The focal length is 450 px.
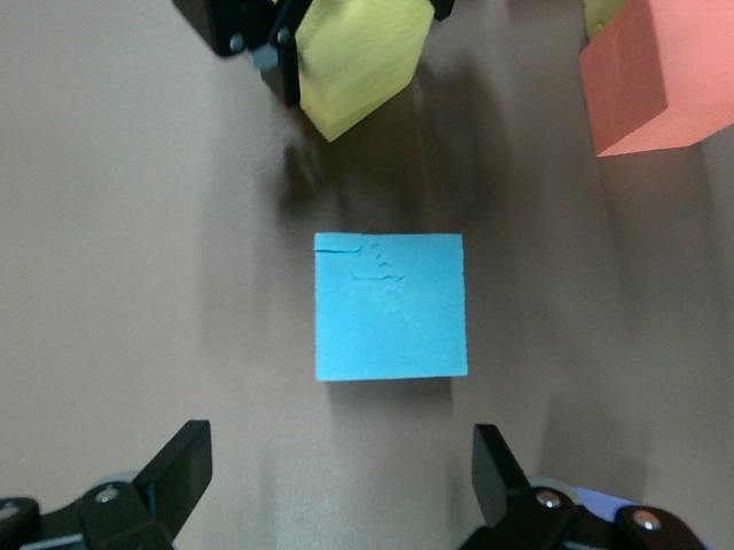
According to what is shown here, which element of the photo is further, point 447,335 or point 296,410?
point 296,410

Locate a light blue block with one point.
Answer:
[390,305]

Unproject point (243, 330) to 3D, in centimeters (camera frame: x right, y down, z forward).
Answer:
(-6.7, 2.7, 23.4)

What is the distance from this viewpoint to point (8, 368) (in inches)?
8.85

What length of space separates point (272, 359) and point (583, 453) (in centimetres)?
17.5

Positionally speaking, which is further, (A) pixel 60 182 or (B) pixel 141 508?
(A) pixel 60 182

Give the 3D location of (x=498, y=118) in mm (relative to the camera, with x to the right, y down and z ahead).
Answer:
(73, -92, 254)

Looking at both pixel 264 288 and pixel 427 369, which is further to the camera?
pixel 264 288

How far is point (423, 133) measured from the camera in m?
0.250

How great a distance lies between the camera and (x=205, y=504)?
0.225 m

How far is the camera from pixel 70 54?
0.241 metres

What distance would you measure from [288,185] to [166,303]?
0.090m

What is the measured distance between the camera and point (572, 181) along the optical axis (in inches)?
9.94

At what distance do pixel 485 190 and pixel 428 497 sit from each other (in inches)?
6.65

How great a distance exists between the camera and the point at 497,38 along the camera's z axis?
0.849 ft

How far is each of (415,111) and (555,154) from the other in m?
0.084

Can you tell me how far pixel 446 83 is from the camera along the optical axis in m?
0.254

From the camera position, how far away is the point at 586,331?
24.5 cm
